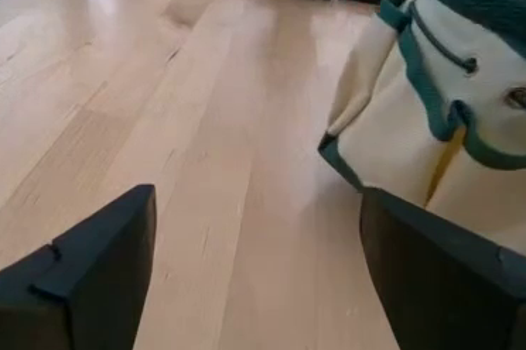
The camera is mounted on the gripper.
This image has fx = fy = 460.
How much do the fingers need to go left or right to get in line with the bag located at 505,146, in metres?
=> 0.11 m to the right
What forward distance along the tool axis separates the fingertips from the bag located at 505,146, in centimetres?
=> about 8 cm
